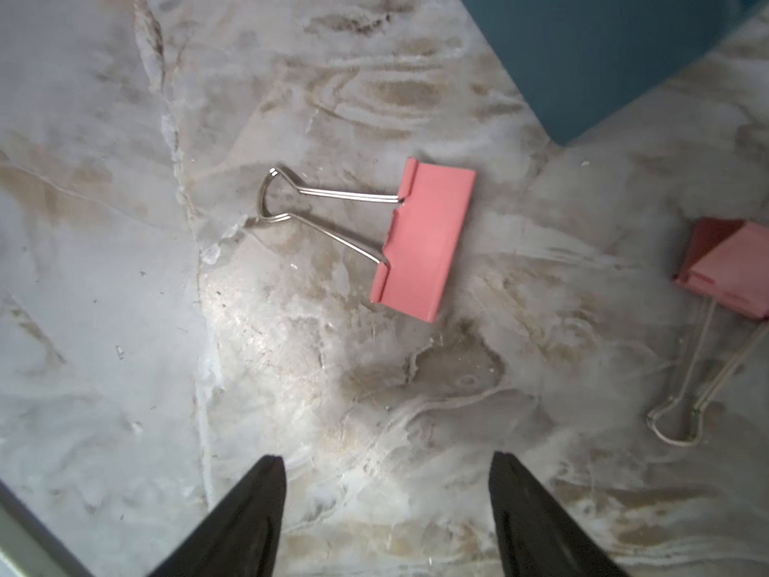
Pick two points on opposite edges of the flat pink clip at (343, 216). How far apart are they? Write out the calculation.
True span ≈ 8.1 cm
Edges: (258, 192), (456, 248)
Span in the image = √((456 − 258)² + (248 − 192)²) = 206 px
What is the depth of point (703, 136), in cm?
12.2
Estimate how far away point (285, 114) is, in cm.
12.7
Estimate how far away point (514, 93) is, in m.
0.123
